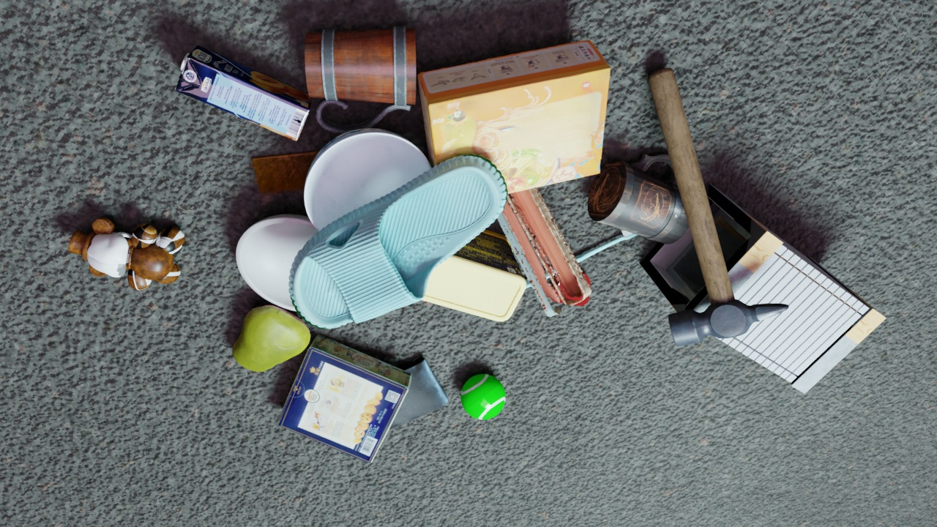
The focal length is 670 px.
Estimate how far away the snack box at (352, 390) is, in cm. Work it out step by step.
Edge pixels: (295, 378), (394, 420)
True span: about 14.9 cm
Span in the image = sqrt((394 - 295)^2 + (420 - 378)^2) = 108 px
Distance = focal length * true span / span in the image = 670 * 14.9 / 108 = 92.4 cm
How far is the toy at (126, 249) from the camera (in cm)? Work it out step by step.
Edge pixels: (68, 251), (177, 265)
True span: about 12.9 cm
Span in the image = sqrt((177 - 68)^2 + (265 - 251)^2) = 110 px
Distance = focal length * true span / span in the image = 670 * 12.9 / 110 = 78.6 cm
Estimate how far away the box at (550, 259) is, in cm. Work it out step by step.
Edge pixels: (514, 192), (575, 306)
True span: about 15.7 cm
Span in the image = sqrt((575 - 514)^2 + (306 - 192)^2) = 129 px
Distance = focal length * true span / span in the image = 670 * 15.7 / 129 = 81.5 cm
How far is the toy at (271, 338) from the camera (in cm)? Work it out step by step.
Edge pixels: (236, 339), (310, 339)
True span: about 9.7 cm
Span in the image = 310 - 236 = 74 px
Distance = focal length * true span / span in the image = 670 * 9.7 / 74 = 87.8 cm
